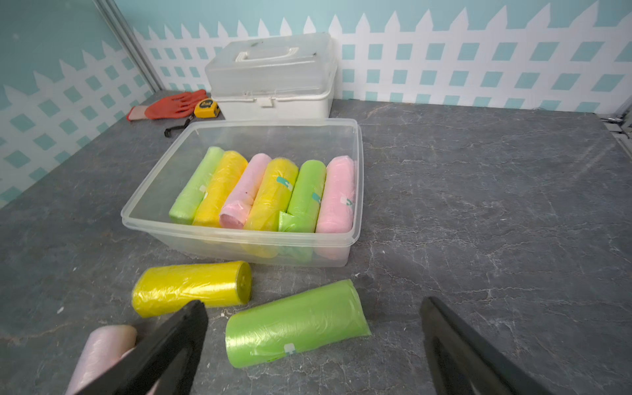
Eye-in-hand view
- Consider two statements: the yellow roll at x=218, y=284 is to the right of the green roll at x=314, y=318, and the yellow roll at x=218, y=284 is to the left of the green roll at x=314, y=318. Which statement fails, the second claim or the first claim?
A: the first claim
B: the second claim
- A
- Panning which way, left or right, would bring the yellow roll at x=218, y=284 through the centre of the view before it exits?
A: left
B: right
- A
